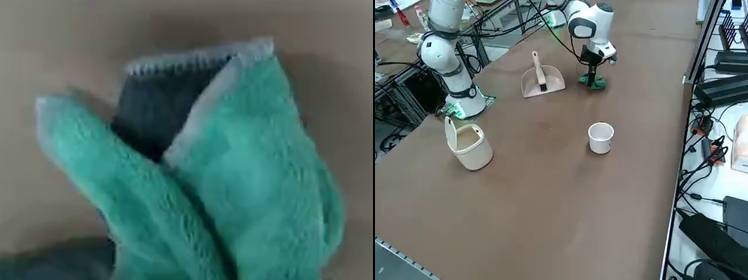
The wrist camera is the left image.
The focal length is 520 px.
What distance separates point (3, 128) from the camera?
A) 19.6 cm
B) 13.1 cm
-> A
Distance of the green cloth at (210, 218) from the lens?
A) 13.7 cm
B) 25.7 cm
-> A
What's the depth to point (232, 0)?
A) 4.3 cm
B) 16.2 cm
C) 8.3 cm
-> B
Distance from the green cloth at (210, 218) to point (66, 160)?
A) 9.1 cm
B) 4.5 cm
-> B
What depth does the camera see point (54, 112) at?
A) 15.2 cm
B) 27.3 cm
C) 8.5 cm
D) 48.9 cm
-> A
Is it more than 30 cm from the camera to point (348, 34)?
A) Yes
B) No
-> B
